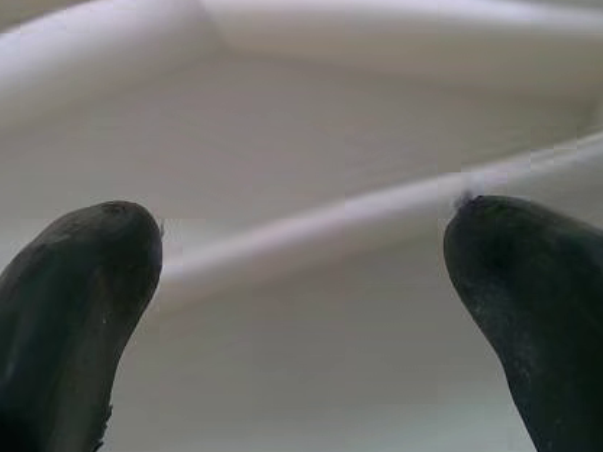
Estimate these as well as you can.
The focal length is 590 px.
The point at column 593, row 402 is how far from the camera? Answer in m. 0.069
Nearer to camera: the point at column 29, row 323, or the point at column 102, row 415? point at column 29, row 323
Any idea how far the point at column 548, row 336 is from the point at column 102, row 415? Answer in m. 0.060
